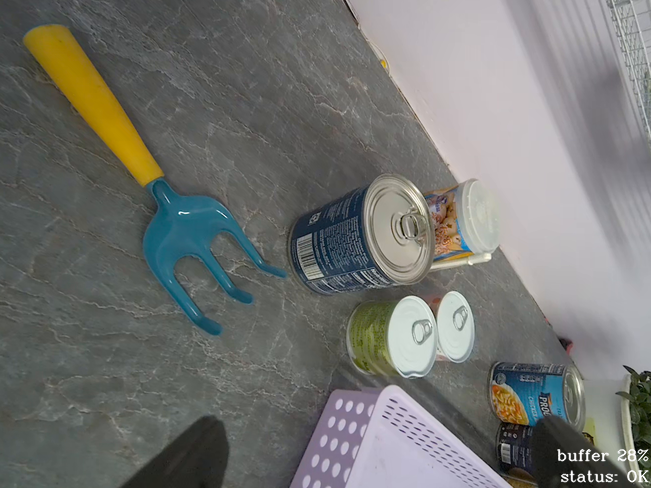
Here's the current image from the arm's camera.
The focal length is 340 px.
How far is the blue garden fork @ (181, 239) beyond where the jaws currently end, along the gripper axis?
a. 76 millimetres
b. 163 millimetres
b. 163 millimetres
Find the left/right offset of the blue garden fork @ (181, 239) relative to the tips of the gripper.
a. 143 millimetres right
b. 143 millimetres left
b. 143 millimetres left
